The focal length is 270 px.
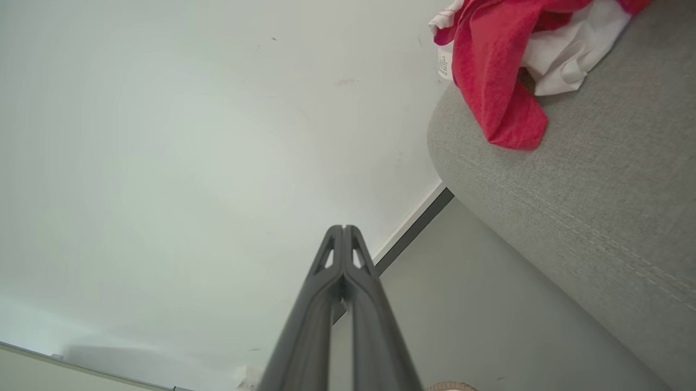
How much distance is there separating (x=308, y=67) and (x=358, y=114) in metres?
0.145

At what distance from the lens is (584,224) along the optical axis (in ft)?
0.577

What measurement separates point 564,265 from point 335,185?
1.761 feet

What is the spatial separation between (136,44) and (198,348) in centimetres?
90.4

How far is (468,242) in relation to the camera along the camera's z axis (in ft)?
2.140

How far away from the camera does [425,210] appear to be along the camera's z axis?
2.464 feet

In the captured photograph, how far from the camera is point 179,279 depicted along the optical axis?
76.3 cm

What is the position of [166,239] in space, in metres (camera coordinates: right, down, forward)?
(-0.479, 0.062, 0.698)

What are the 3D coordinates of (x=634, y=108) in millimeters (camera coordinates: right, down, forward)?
(180, -67, 153)

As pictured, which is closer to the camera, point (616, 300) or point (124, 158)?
point (616, 300)

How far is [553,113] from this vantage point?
20.5cm

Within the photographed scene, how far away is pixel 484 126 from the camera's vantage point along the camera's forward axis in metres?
0.218

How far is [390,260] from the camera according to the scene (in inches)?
32.51

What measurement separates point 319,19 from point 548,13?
0.460 m

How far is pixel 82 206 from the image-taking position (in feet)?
2.059

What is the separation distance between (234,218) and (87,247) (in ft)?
1.324

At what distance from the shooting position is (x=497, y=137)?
0.710ft

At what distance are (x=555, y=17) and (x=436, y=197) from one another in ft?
1.884

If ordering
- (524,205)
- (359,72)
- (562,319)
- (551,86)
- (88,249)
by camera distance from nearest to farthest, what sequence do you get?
(551,86) → (524,205) → (562,319) → (359,72) → (88,249)

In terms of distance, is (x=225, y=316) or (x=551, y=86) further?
(x=225, y=316)

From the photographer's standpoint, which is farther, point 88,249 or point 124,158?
point 88,249

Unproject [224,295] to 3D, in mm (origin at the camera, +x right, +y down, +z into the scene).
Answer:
(-375, 243, 811)

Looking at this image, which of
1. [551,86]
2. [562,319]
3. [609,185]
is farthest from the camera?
[562,319]
